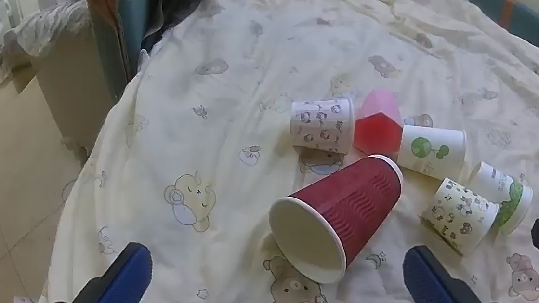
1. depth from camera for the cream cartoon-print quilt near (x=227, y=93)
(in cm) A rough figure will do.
Approximately 40 centimeters.
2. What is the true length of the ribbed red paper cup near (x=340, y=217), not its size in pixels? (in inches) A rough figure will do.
Somewhere around 5 inches.
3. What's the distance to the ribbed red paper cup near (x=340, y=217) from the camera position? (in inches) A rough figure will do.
It's 9 inches away.
